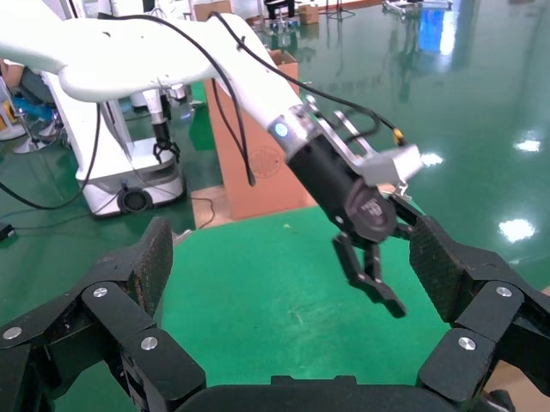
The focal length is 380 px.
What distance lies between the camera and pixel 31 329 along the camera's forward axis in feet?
0.283

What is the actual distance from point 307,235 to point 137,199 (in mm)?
1658

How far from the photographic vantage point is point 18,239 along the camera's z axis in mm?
2136

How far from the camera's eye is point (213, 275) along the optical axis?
0.718m

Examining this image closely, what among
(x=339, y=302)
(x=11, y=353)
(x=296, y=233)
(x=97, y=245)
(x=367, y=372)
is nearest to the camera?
(x=11, y=353)

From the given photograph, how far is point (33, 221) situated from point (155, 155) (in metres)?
0.935

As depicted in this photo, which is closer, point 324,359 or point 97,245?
point 324,359

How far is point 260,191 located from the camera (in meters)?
1.694

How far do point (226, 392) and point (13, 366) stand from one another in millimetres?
45

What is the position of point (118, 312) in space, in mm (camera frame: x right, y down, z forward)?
(-39, 26, 91)

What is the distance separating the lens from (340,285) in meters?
0.677

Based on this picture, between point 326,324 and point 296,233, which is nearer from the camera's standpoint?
point 326,324

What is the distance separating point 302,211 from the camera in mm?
880

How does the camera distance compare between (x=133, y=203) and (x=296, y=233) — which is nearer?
(x=296, y=233)

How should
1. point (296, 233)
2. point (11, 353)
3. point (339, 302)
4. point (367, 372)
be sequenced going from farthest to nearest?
point (296, 233) > point (339, 302) > point (367, 372) > point (11, 353)

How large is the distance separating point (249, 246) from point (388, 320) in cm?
31.3

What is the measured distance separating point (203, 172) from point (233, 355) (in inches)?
77.24

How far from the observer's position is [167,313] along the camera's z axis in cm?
64.7

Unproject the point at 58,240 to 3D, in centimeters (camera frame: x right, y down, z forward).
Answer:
(-123.5, 19.9, 210.2)

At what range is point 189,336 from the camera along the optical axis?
0.606 m

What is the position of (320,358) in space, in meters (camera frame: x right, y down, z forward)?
(0.067, 0.228, 0.558)

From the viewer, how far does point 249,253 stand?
0.767m

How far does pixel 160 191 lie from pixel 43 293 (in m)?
0.796
